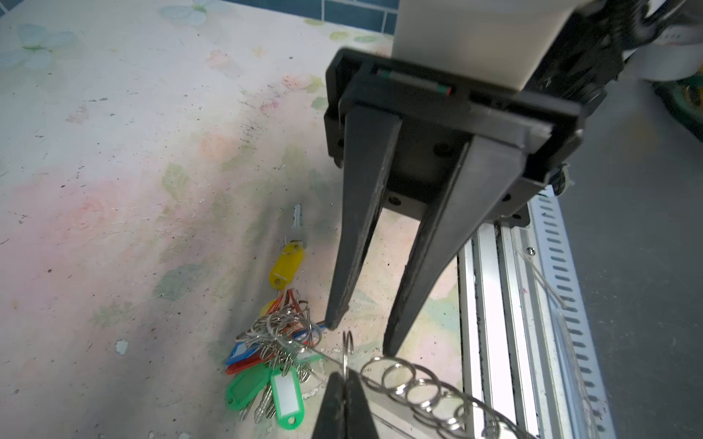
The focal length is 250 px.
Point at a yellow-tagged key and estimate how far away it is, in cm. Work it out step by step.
Location: (287, 262)
Opposite edges: (274, 288), (299, 243)
Apparent span = sqrt((299 - 274)**2 + (288 - 243)**2) = 51 px
Physical span ~ 5.1 cm
Distance = focal length * physical span / apparent span = 250 * 5.1 / 51 = 25.0 cm
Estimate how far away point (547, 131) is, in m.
0.09
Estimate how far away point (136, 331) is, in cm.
22.2
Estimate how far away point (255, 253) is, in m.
0.26
